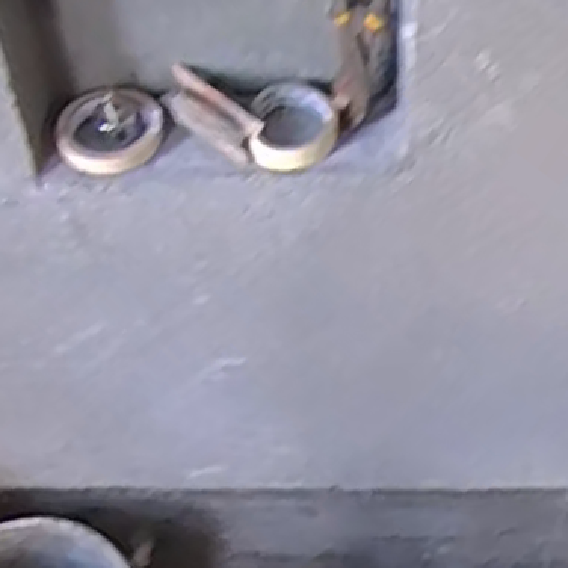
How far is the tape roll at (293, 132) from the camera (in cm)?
91.5
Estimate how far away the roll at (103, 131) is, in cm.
93.2
